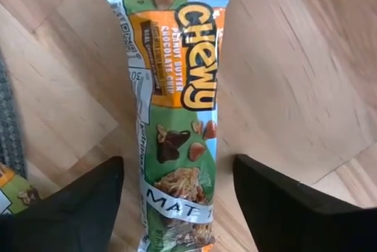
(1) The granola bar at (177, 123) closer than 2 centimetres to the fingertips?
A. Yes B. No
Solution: B.
